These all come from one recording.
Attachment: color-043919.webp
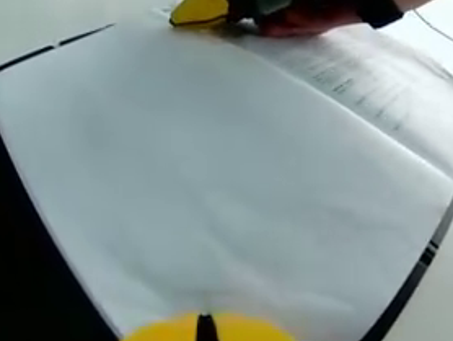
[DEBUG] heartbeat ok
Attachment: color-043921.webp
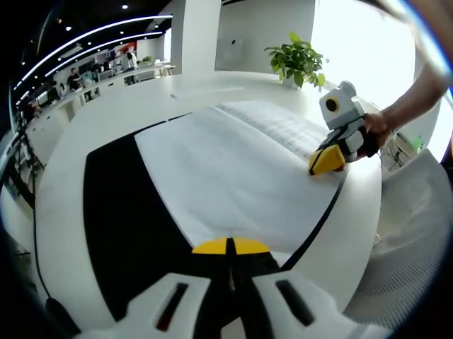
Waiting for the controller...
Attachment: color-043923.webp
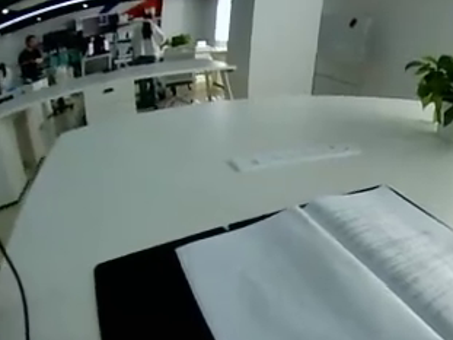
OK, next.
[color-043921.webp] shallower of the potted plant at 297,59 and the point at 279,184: the point at 279,184
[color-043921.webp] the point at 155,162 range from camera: 18.7 cm
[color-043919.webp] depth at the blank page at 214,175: 17.4 cm
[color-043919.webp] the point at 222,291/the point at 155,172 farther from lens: the point at 155,172
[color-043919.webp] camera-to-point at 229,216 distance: 15.7 cm
